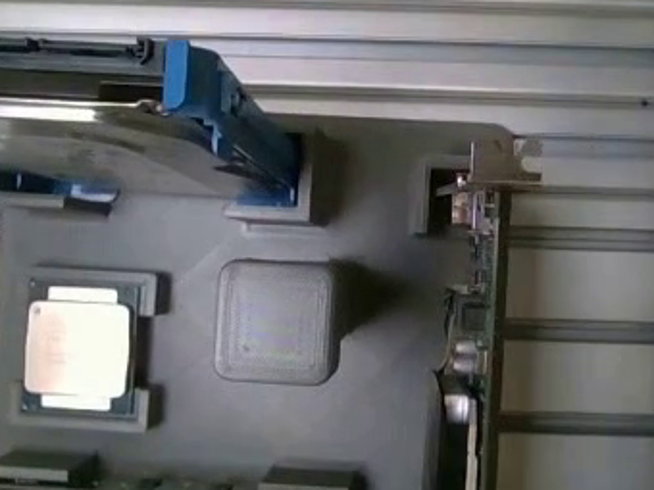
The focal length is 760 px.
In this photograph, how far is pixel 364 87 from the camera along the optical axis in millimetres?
331

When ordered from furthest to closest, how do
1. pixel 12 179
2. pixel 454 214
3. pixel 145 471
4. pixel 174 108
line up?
pixel 145 471 > pixel 12 179 > pixel 454 214 > pixel 174 108

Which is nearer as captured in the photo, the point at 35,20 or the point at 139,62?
the point at 139,62

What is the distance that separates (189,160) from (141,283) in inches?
4.33

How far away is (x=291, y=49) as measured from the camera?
33.6cm

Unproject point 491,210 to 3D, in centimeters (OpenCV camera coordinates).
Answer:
(5.3, -1.1, 24.0)

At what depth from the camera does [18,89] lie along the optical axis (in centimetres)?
18.3

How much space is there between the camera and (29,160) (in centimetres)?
26.2

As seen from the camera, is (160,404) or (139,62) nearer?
(139,62)

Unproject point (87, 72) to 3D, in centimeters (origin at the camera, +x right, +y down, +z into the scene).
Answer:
(-5.5, -4.0, 18.3)

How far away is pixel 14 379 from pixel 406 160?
191 millimetres

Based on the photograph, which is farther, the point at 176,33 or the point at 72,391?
the point at 176,33

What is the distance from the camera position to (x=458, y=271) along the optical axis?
31.7 centimetres

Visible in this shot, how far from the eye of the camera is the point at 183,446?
32.9 cm

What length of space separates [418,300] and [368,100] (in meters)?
0.09

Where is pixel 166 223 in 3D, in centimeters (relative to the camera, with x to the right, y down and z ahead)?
(-6.7, -0.9, 33.4)

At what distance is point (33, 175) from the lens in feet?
1.04

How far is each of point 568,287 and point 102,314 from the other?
19.4cm

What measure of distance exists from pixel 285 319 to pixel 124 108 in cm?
6.2

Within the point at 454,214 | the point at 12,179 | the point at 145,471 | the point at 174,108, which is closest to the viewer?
the point at 174,108

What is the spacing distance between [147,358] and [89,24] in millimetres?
150

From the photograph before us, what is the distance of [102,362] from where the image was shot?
320 mm

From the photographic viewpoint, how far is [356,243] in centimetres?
32.3
